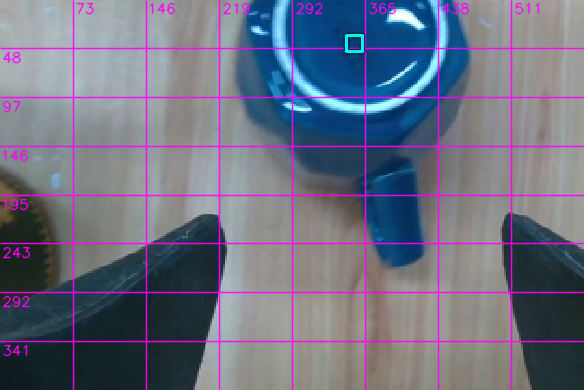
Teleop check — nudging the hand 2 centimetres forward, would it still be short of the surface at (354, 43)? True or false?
True.
